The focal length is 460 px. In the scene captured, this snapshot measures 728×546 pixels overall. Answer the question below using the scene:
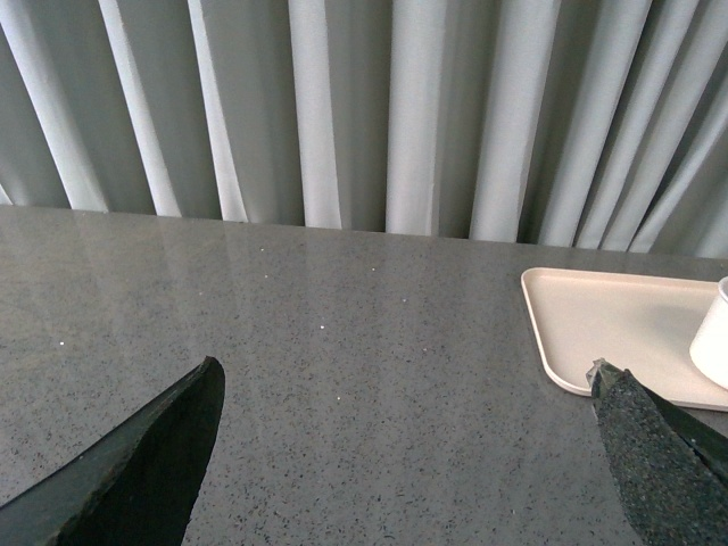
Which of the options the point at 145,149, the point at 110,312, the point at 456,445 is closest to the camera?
the point at 456,445

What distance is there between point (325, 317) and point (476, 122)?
350 mm

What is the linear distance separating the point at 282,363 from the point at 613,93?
1.638ft

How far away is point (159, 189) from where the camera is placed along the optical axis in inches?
28.45

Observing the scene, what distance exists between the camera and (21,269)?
23.78 inches

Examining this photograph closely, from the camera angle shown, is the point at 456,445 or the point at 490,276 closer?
the point at 456,445

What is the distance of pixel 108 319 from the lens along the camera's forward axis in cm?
51.0

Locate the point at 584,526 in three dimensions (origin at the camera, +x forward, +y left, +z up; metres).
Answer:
(0.312, -0.153, -0.171)

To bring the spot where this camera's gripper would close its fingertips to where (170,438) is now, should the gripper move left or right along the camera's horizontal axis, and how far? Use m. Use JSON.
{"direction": "left", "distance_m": 0.041}

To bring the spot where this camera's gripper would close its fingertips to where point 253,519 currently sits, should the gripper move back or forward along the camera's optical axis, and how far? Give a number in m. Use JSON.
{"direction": "forward", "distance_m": 0.210}

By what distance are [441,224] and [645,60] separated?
326 millimetres

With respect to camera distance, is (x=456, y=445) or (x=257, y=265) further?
(x=257, y=265)

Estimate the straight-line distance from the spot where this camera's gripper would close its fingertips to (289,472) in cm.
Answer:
27.9

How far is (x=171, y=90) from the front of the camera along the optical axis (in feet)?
2.104

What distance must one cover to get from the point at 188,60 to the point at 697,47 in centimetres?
62.8

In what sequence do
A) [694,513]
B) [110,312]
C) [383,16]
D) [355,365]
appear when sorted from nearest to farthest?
[694,513]
[355,365]
[110,312]
[383,16]

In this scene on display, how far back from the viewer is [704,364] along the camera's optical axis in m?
0.421

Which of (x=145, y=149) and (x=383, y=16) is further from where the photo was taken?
(x=145, y=149)

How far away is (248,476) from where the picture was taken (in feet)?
1.114

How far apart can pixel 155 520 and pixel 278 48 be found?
642mm

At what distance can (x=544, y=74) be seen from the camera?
0.552m

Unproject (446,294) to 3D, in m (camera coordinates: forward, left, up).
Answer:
(0.564, -0.103, -0.017)

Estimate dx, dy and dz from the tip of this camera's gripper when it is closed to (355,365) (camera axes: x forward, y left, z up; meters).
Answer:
(0.346, 0.016, -0.063)

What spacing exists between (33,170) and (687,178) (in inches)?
39.29

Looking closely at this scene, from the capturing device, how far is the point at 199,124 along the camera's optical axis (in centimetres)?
67.5

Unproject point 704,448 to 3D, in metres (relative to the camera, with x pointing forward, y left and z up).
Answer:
(0.072, -0.055, -0.027)

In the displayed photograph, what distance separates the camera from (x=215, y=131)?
0.637 metres
